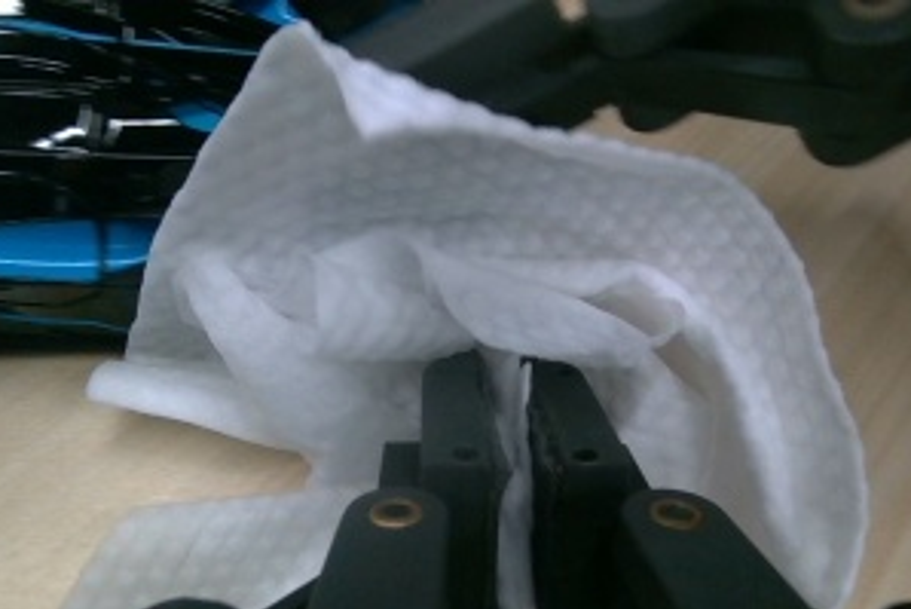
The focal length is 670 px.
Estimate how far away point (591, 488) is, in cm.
6.5
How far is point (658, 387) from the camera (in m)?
0.086
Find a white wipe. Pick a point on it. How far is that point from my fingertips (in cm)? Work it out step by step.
Where the fingertips would meet: at (491, 411), depth ≈ 11.4 cm
White wipe: at (398, 231), depth ≈ 8.0 cm
Ahead = object depth - fingertip depth = 8.0 - 11.4 = -3.4 cm
Right of the fingertips ≈ -1.4 cm
Down from the fingertips ≈ -2.4 cm
Distance = √(ahead² + right² + down²) = √((-3.4)² + (-1.4)² + (-2.4)²) = 4.4 cm
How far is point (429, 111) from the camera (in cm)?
7.2
